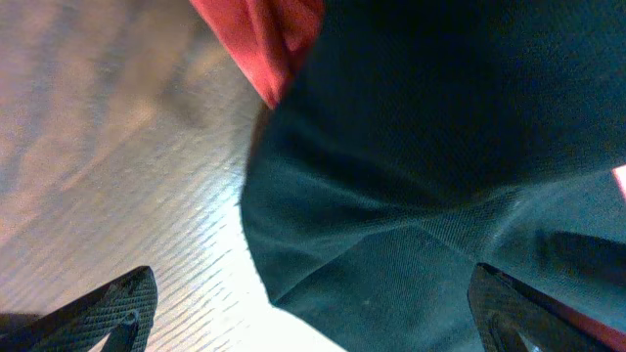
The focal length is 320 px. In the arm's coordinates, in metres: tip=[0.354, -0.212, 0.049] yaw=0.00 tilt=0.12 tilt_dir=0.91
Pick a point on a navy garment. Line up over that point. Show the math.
Navy garment: pixel (442, 147)
Going straight down, the gripper lands at: (302, 215)
Gap right in the image ≈ 0.050 m
Gap up in the image ≈ 0.035 m
Image right, in the arm's axes = (cos(yaw), sin(yaw)) = (cos(0.00), sin(0.00)) = (1.000, 0.000)
Image up, in the arm's axes = (-sin(yaw), cos(yaw)) = (0.000, 1.000)
Move = gap right × image right + gap up × image up = 0.050 × (1.000, 0.000) + 0.035 × (0.000, 1.000) = (0.050, 0.035) m
New position = tip + move = (0.354, -0.212) + (0.050, 0.035) = (0.404, -0.177) m
Distance to move = √(0.050² + 0.035²) = 0.061 m
Lined up to begin with (within 0.02 m)? 0.061 ≥ 0.02, so no
